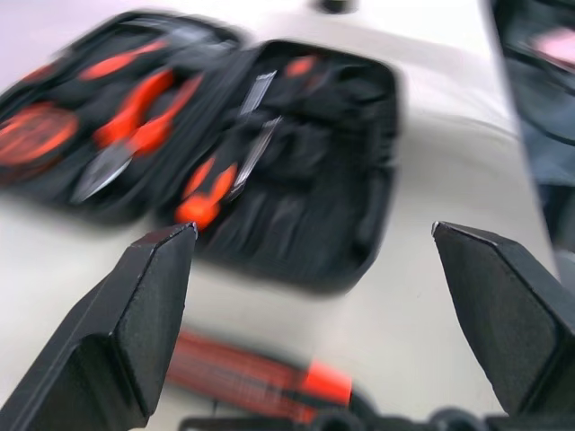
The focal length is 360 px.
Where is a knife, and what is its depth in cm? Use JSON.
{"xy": [261, 378], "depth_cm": 17.1}
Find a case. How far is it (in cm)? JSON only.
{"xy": [314, 171], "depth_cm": 25.4}
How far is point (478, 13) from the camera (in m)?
0.490
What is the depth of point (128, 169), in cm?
23.4
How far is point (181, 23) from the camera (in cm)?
35.5
